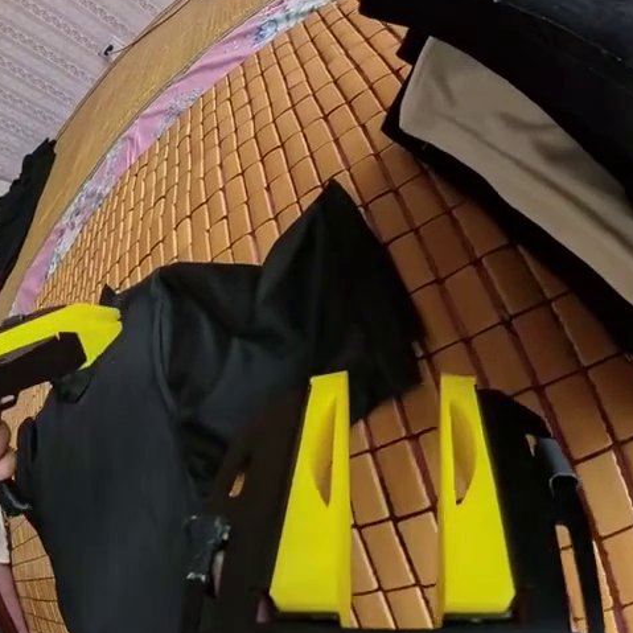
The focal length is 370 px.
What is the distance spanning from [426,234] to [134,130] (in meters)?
0.57

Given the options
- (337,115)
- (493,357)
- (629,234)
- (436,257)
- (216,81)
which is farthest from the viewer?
(216,81)

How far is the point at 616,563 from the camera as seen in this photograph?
0.09m

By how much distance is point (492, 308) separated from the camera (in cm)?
15.7

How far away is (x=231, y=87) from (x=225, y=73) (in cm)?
5.9

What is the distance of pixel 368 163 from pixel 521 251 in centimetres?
11.7

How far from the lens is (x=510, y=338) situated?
0.15 meters

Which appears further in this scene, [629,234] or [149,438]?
[149,438]

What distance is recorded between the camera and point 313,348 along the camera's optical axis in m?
0.21

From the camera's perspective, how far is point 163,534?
0.25 metres

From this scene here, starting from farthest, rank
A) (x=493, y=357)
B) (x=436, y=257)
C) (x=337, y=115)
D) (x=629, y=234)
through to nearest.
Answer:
(x=337, y=115) → (x=436, y=257) → (x=493, y=357) → (x=629, y=234)

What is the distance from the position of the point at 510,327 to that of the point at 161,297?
10.38 inches

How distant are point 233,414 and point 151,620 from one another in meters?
0.22

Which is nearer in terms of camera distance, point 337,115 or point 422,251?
point 422,251

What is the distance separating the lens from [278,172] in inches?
10.93

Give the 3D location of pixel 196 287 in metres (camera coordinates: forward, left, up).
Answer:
(0.276, 0.091, 0.023)

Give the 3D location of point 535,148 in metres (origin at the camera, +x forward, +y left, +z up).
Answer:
(0.116, -0.078, 0.066)

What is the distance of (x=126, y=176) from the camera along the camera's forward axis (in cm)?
47.8

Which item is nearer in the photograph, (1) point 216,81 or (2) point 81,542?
(2) point 81,542

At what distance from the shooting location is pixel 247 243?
0.27m

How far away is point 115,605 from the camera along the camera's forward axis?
0.27m

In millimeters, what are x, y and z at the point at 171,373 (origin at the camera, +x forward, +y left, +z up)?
(276, 113, -40)

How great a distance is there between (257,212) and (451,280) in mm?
162
